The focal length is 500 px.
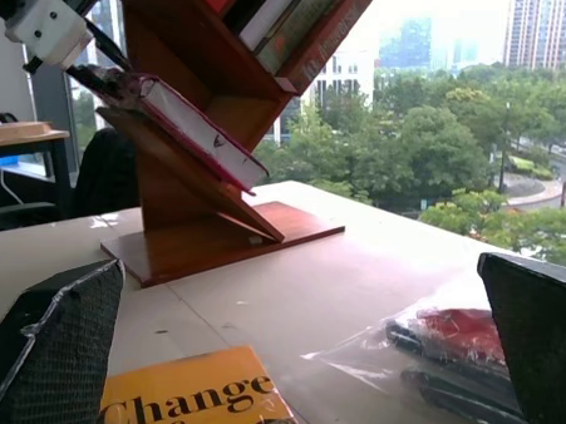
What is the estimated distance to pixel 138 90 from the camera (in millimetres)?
451

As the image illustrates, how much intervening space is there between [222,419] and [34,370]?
9.92 inches

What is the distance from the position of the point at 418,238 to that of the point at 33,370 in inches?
24.60

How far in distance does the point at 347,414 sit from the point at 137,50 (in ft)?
1.672

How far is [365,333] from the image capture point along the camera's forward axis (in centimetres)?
42.2

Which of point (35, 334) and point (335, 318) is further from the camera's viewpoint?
point (335, 318)

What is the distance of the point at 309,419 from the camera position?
1.041 ft

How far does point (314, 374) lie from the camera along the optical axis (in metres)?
0.366

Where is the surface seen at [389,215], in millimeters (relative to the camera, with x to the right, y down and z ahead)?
(159, 5, 755)

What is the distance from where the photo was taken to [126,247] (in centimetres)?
63.0

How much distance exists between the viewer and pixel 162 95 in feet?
1.512

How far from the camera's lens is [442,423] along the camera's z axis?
312 mm

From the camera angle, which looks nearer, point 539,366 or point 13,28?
point 539,366

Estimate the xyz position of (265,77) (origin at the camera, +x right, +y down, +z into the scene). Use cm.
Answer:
(-2.0, -15.3, 56.6)

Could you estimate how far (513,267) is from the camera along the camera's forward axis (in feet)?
0.297

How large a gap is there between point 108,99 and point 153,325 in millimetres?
231

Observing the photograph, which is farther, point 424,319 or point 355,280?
point 355,280

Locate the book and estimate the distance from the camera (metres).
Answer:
(190,118), 0.489 metres
